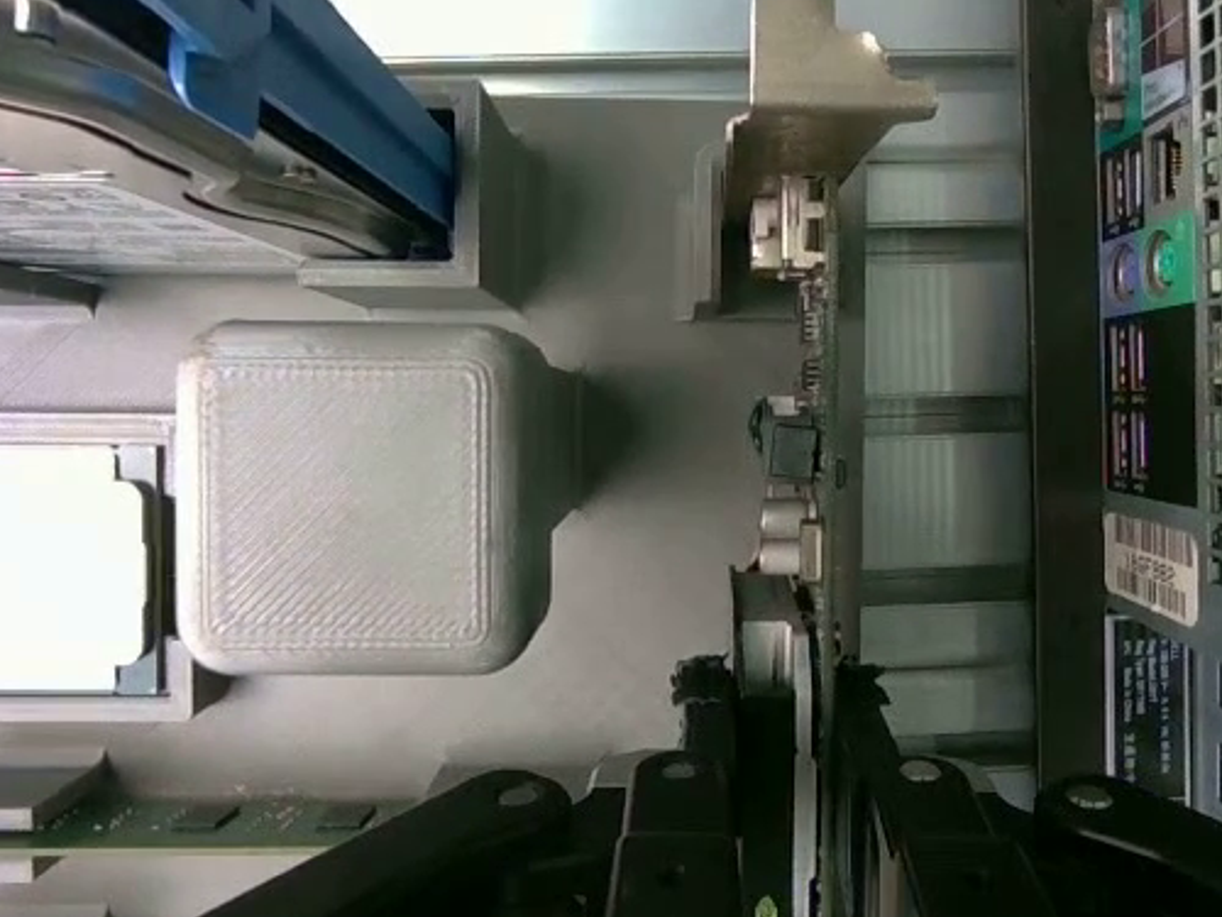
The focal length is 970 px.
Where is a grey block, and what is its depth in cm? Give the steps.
Location: (358, 500)
Edges: (373, 324), (373, 673)
Apparent span = 673 - 324 = 349 px
Real span ≈ 2.8 cm
Depth = focal length × real span / apparent span = 970 × 2.8 / 349 = 7.8 cm
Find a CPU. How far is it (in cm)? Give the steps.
Location: (40, 566)
Edges: (56, 446), (56, 695)
Apparent span = 695 - 446 = 249 px
Real span ≈ 5.1 cm
Depth = focal length × real span / apparent span = 970 × 5.1 / 249 = 19.9 cm
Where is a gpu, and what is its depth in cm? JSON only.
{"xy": [815, 612], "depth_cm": 14.6}
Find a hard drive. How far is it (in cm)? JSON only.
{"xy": [89, 160], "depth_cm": 10.3}
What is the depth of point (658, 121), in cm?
21.5
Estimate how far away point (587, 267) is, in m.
0.215
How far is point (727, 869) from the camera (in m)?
0.085
